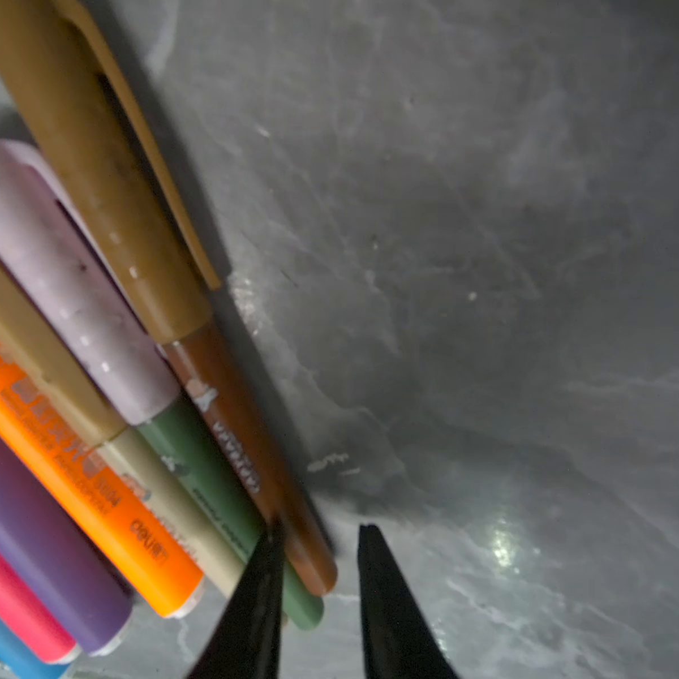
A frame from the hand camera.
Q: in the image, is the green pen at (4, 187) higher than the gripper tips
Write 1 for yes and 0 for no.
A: 1.
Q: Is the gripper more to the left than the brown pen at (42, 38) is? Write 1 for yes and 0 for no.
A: 0
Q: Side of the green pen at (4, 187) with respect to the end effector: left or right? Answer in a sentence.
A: From the hand's current position, the green pen at (4, 187) is to the left.
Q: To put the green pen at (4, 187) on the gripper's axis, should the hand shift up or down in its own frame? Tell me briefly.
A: Move up.
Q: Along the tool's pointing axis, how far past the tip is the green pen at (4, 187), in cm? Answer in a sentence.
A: The approach depth from the fingertips to the green pen at (4, 187) is about 0.8 centimeters.
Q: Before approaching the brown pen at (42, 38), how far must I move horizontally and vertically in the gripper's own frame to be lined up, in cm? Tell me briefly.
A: You'd move 4.1 centimeters to the left and 9.8 centimeters up.
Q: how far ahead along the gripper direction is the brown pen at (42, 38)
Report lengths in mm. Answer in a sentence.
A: In the gripper's forward direction, the gap from the tips to the brown pen at (42, 38) measures 8 millimeters.
